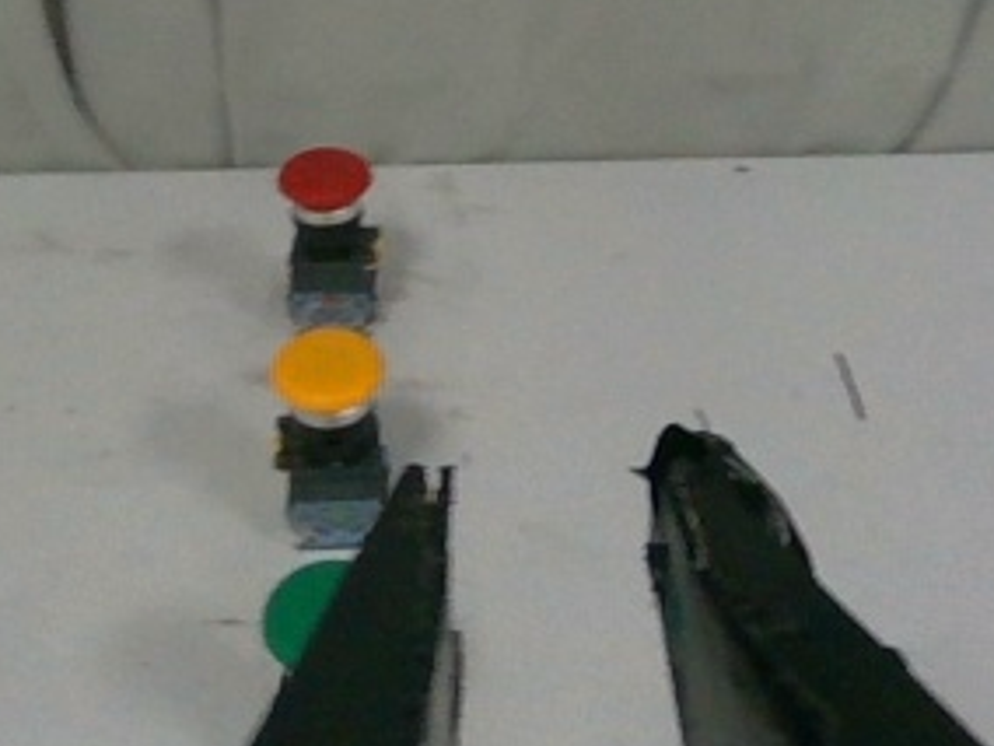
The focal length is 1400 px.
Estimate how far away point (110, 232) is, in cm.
65.6
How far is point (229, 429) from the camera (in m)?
0.547
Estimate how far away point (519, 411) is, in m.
0.551
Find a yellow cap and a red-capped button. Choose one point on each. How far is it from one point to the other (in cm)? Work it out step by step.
Yellow cap: pixel (327, 369), depth ≈ 46.3 cm
Red-capped button: pixel (327, 176), depth ≈ 55.9 cm
Gap across the image ≈ 6.4 cm
Depth gap = 55.9 − 46.3 = 9.6 cm
Total distance = √(gap across the image² + depth gap²) = √(6.4² + 9.6²) = 11.5 cm
